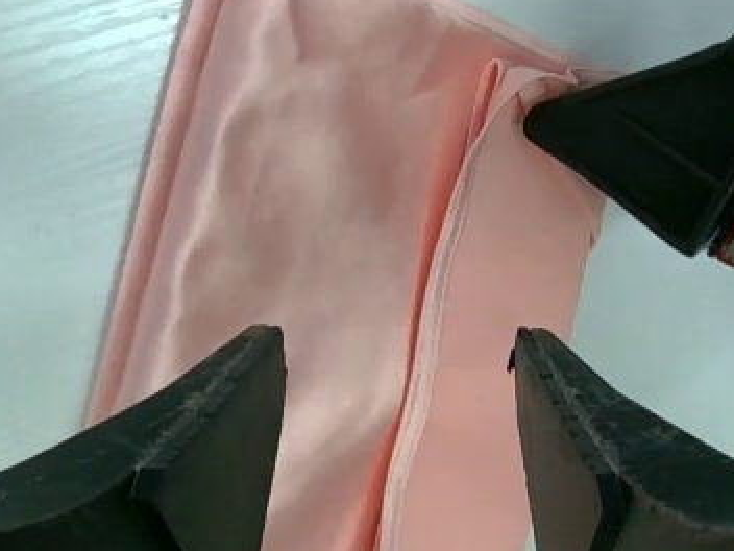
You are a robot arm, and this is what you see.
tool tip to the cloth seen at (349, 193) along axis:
10.3 cm
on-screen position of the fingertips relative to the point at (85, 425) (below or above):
above
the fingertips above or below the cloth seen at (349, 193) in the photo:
below
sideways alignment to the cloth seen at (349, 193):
left: 2.1 cm
